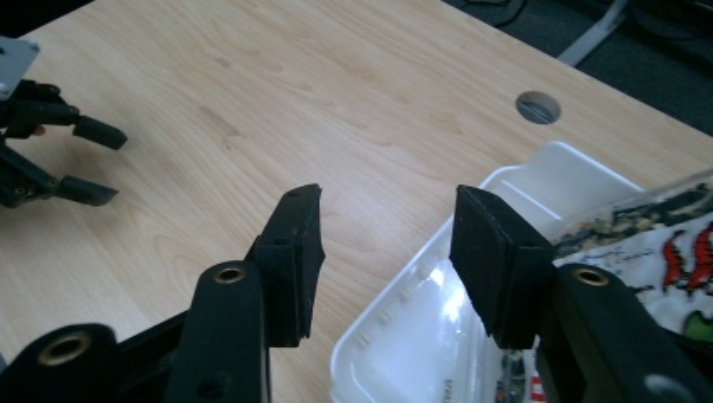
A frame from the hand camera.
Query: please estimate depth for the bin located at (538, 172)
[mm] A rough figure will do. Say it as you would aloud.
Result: Two hundred eighty-nine millimetres.
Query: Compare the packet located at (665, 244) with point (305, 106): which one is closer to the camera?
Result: The packet located at (665, 244).
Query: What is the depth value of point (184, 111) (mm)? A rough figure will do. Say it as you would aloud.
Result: Three hundred ninety-nine millimetres.
